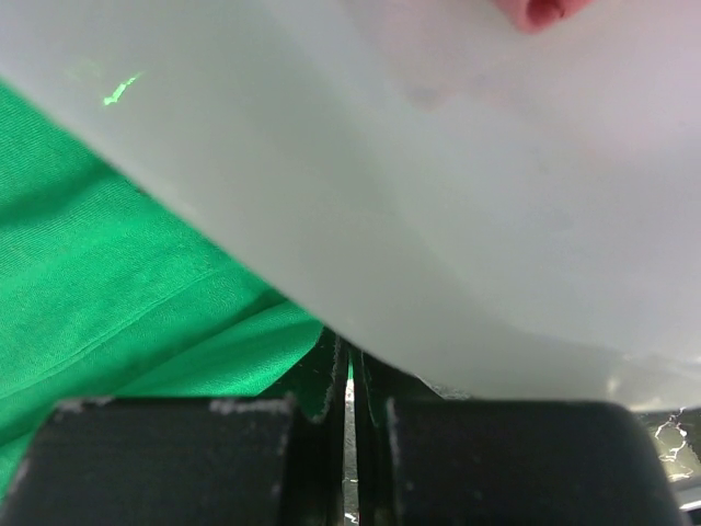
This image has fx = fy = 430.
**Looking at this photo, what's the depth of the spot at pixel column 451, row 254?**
About 14.8 centimeters.

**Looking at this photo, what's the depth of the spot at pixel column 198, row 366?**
About 17.3 centimeters.

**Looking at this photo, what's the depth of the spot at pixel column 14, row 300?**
About 15.6 centimeters.

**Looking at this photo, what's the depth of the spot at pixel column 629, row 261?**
About 15.6 centimeters.

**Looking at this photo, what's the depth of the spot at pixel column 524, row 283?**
About 15.8 centimeters.

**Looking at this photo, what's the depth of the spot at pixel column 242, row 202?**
About 13.0 centimeters.

